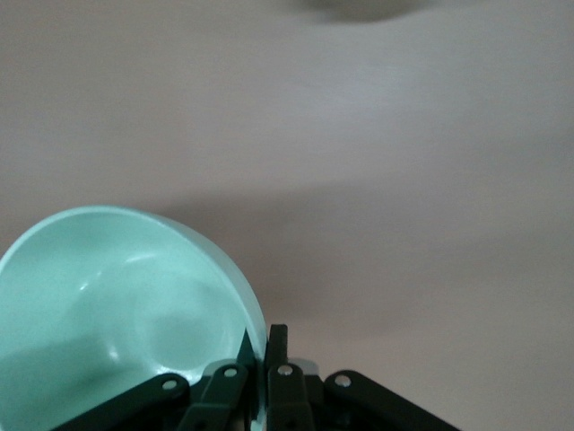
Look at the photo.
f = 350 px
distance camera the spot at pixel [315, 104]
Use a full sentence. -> The camera sees the spot at pixel [315, 104] at a depth of 25.5 cm.
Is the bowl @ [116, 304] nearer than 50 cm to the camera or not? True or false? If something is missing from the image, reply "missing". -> true
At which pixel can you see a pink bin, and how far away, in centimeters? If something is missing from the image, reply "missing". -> missing
